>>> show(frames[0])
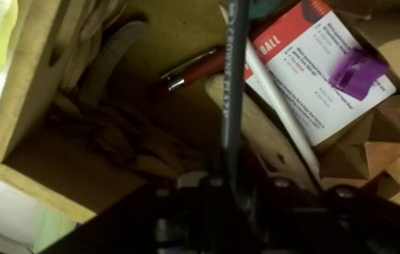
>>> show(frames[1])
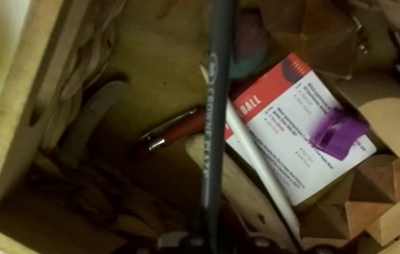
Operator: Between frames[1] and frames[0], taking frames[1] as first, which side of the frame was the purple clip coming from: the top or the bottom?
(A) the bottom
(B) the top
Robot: (A) the bottom
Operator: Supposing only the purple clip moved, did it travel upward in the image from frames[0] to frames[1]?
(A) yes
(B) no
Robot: (B) no
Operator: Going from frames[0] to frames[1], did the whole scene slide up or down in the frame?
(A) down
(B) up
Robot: (A) down
